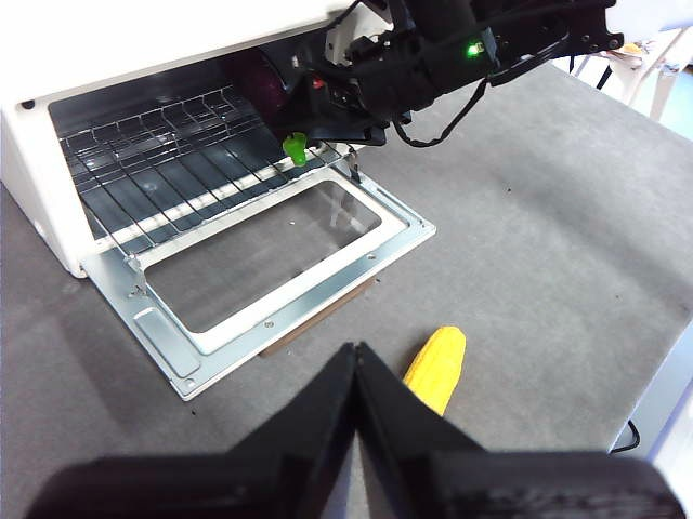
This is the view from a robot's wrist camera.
The distance between the lens and the surface at column 315, row 93 is 43.3 centimeters.
Between the surface at column 532, row 366 and the table at column 541, row 216, the object deeper in the scene is the table at column 541, row 216.
The range from the camera to the surface at column 593, row 359 is 48.5 centimeters.
The distance of the table at column 541, row 216 from the surface at column 532, row 366 is about 22.2 centimeters.
The surface at column 638, row 57 has a depth from the camera of 169.2 centimeters.
The scene depth at the eggplant at column 265, row 81 is 54.9 centimeters.
The surface at column 100, row 128 is at a depth of 53.1 centimeters.
